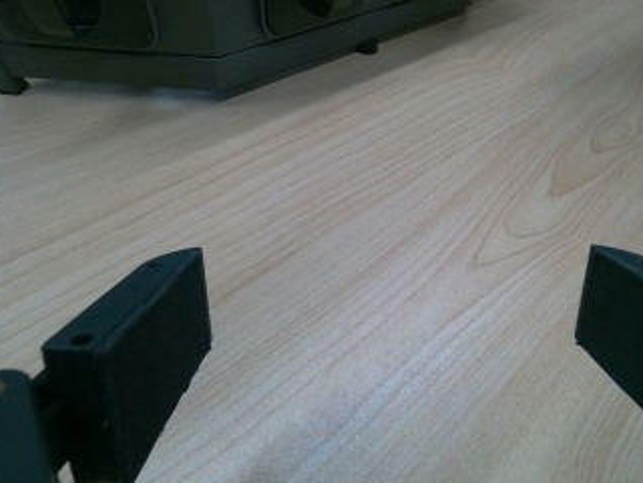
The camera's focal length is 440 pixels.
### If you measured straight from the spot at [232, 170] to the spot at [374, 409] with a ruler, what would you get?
around 0.139 m

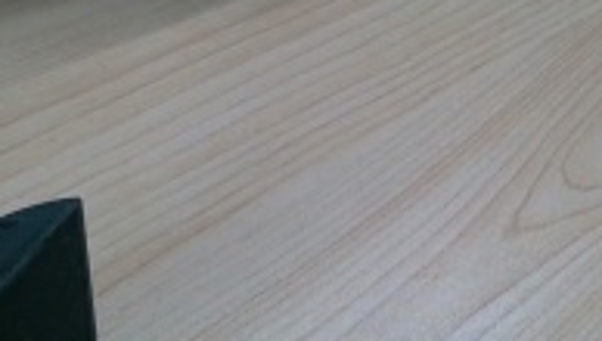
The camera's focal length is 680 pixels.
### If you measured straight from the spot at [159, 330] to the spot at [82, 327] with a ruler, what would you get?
around 0.068 m

